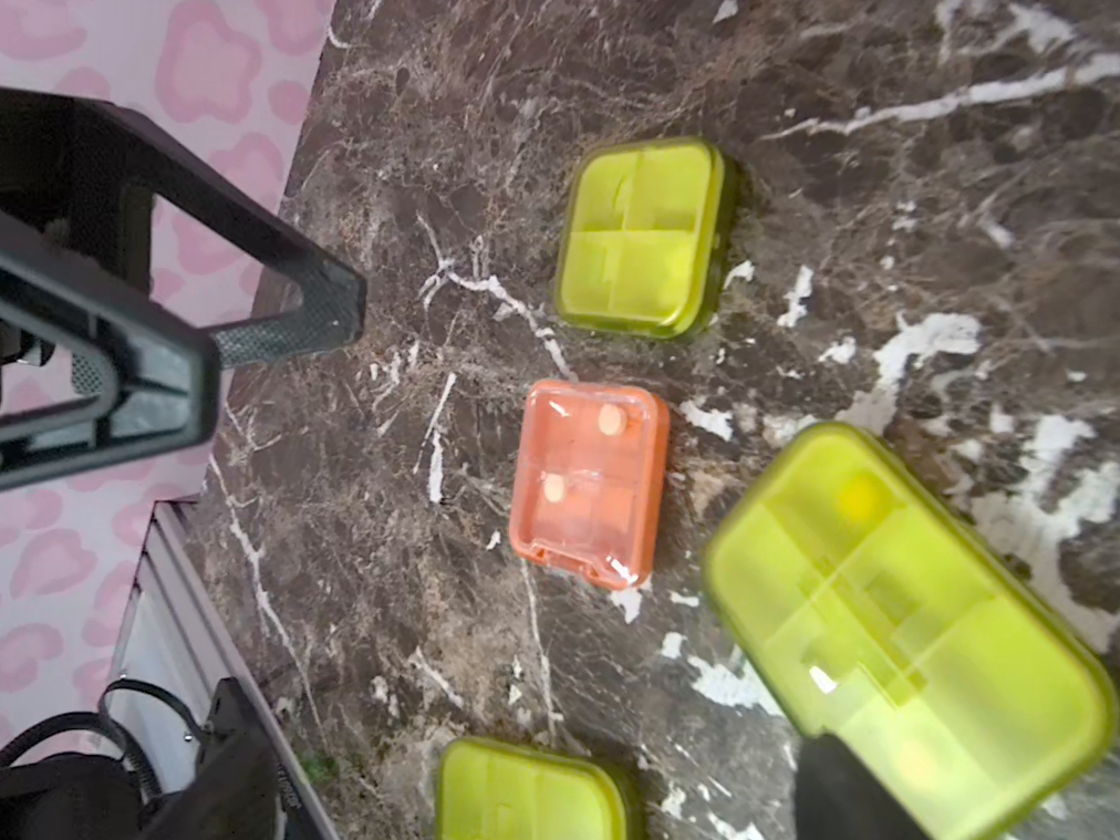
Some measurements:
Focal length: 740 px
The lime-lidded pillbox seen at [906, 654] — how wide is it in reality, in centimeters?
6.7 cm

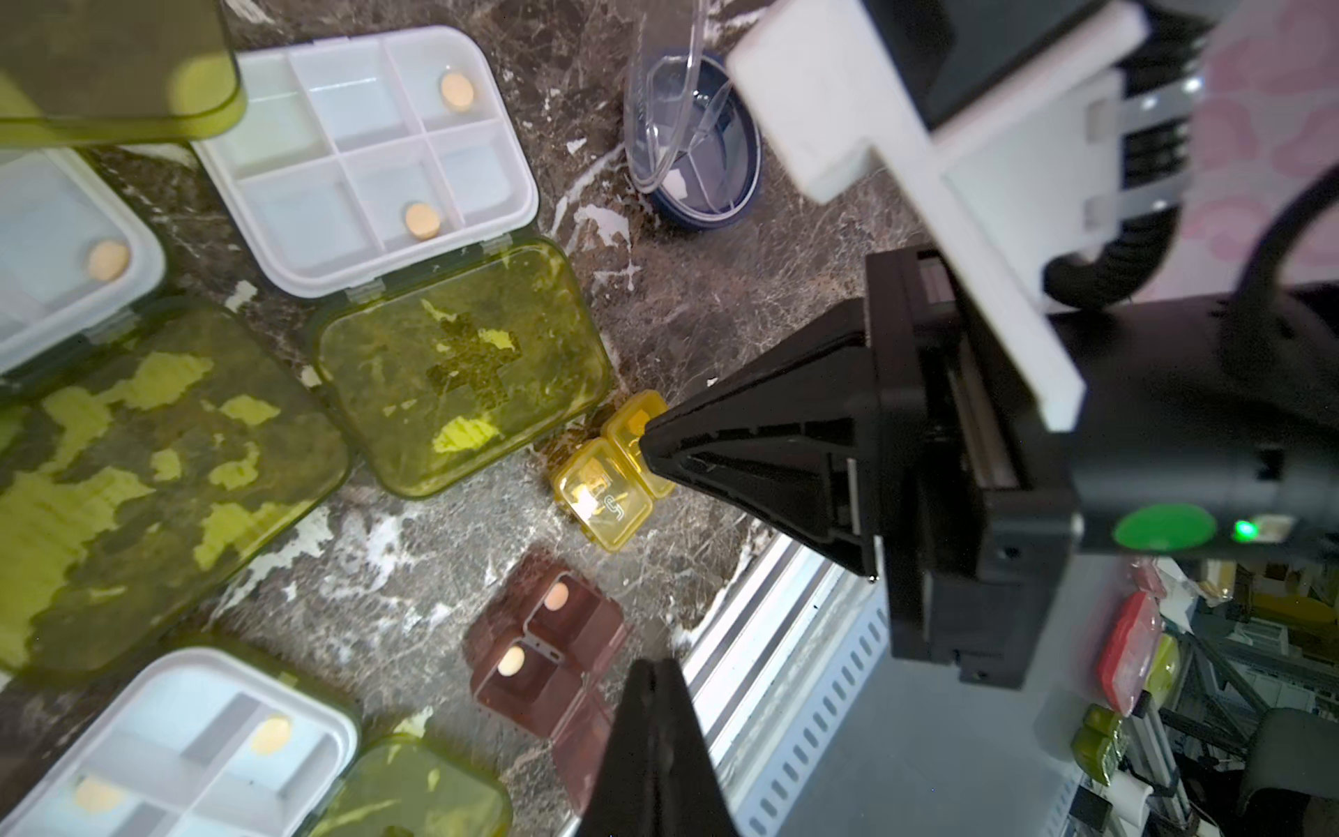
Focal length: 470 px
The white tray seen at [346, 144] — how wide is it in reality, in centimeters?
9.3 cm

